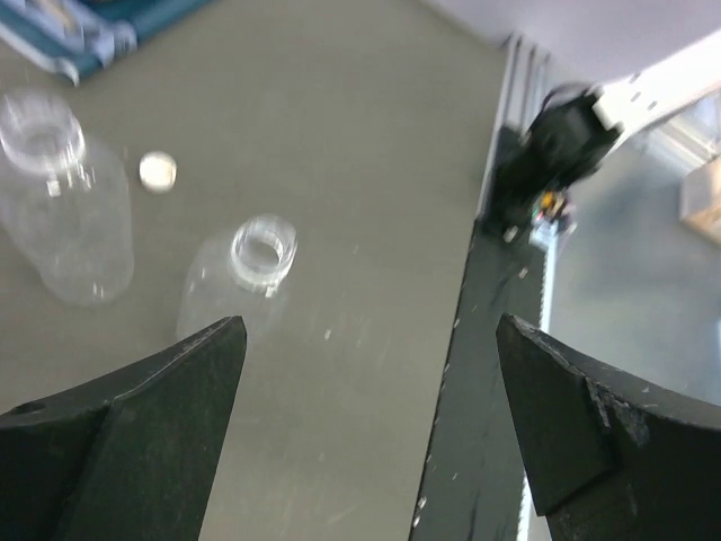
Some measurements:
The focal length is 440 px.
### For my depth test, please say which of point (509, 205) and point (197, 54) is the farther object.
point (509, 205)

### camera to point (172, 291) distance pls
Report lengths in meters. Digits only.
0.384

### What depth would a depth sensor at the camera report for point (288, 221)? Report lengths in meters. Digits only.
0.454

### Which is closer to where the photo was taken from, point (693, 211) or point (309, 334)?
point (309, 334)

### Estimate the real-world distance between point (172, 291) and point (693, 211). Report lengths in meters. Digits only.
0.813

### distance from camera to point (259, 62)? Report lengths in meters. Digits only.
0.506

